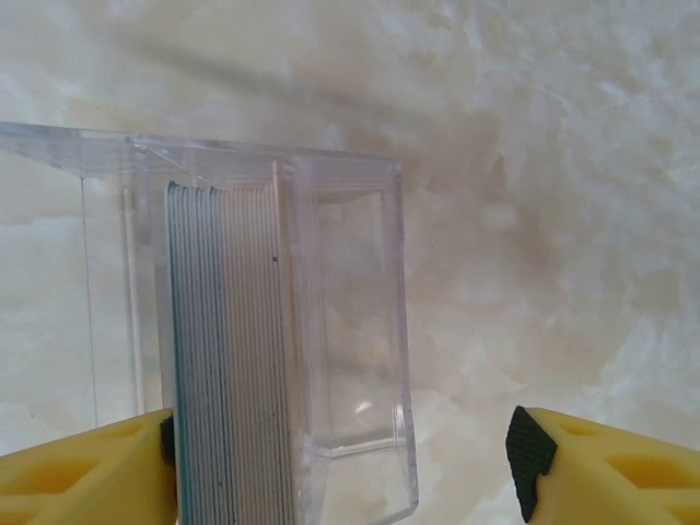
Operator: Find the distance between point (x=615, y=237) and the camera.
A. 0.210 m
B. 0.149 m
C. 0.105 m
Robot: A.
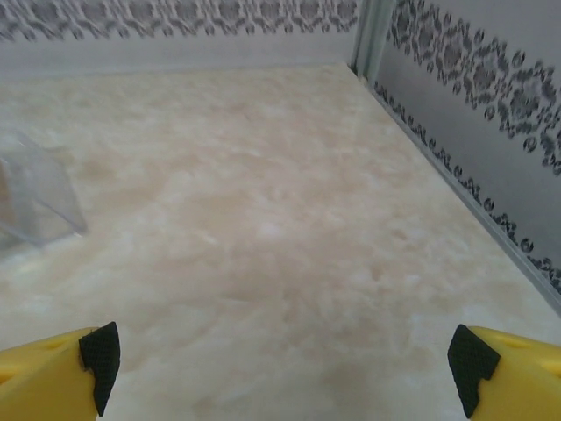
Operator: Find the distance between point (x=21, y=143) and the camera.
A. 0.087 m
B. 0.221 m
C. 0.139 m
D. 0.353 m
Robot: D.
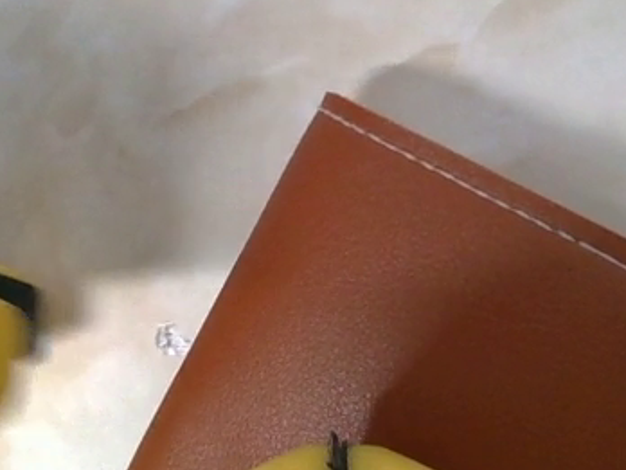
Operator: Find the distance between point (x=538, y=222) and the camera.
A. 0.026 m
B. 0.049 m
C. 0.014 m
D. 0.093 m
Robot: D.
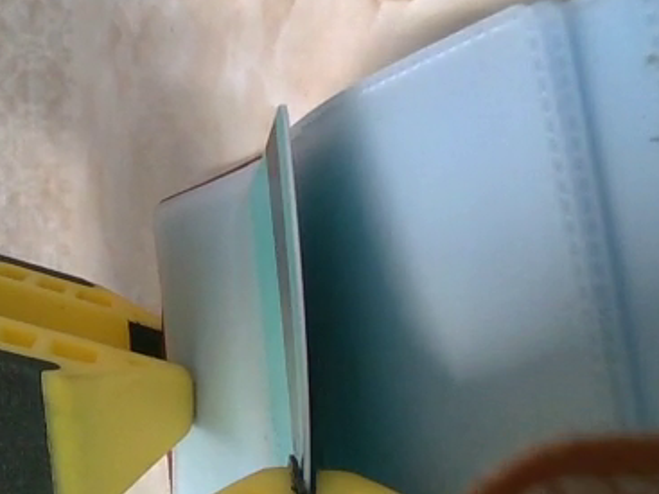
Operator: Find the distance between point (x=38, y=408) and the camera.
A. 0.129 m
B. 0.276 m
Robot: A.
